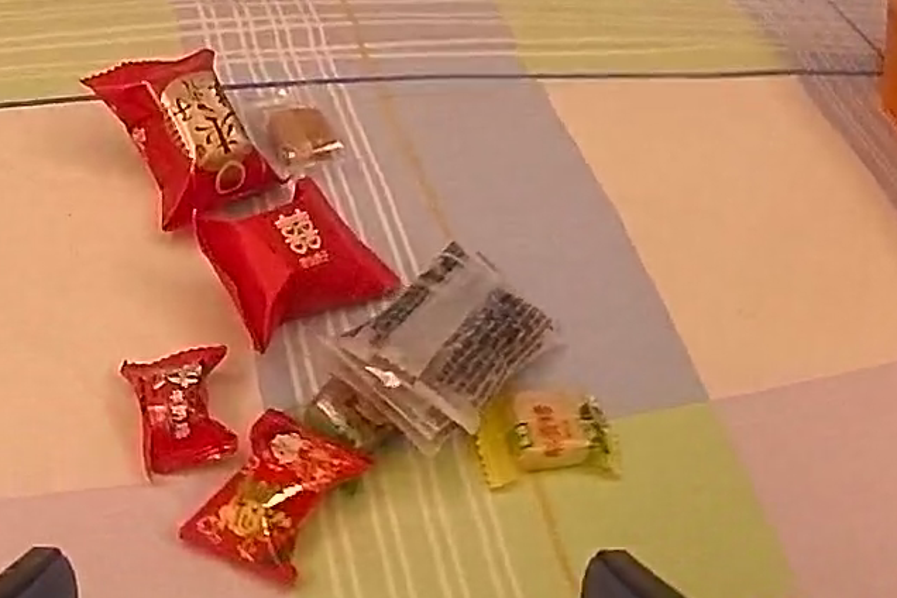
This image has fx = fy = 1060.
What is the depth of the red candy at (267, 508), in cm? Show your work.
Physical size ≈ 4.3 cm
Opposite edges: (233, 561), (318, 431)
Apparent size = √((318 - 233)² + (561 - 431)²) = 155 px
Distance = focal length × physical size / apparent size = 1060 × 4.3 / 155 = 29.4 cm
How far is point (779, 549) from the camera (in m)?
0.298
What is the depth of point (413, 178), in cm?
38.8
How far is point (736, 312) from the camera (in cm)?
36.4
